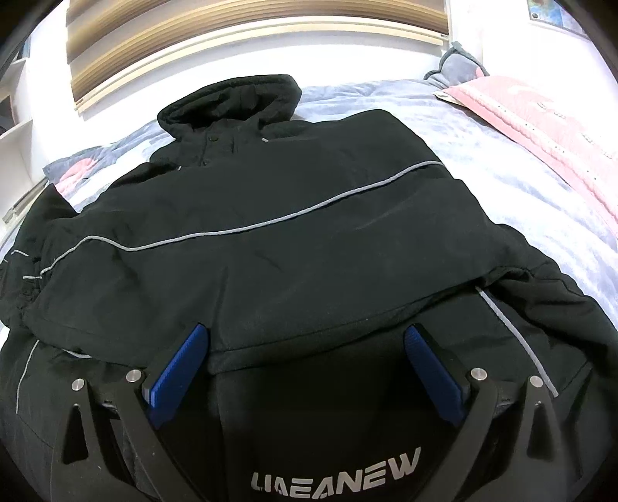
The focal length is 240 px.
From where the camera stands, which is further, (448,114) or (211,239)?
(448,114)

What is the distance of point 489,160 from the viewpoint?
0.266 meters

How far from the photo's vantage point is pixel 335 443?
2.96 inches

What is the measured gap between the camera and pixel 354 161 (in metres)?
0.197

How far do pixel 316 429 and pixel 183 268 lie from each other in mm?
124

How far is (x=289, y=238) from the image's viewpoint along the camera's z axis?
0.150m

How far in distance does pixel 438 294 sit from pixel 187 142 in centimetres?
36.7

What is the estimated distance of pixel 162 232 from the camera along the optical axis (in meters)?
0.169

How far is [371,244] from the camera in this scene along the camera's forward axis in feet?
0.420

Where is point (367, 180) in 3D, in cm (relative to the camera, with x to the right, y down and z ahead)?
(4.8, -6.2, 17.9)

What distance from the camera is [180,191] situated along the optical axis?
0.204 metres

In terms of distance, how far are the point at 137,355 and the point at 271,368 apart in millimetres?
81

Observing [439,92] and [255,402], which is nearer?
[255,402]

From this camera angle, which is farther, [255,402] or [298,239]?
[298,239]

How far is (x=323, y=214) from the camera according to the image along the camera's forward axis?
16.0 centimetres

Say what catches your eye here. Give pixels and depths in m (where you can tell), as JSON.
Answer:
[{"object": "pink knitted cloth", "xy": [548, 128]}, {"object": "large black hooded jacket", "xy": [294, 209], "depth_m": 0.167}, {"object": "wooden slatted panel", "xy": [251, 34]}]

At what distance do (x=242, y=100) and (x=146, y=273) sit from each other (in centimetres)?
39.4

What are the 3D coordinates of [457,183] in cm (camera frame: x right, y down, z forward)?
(11.3, -5.6, 14.6)
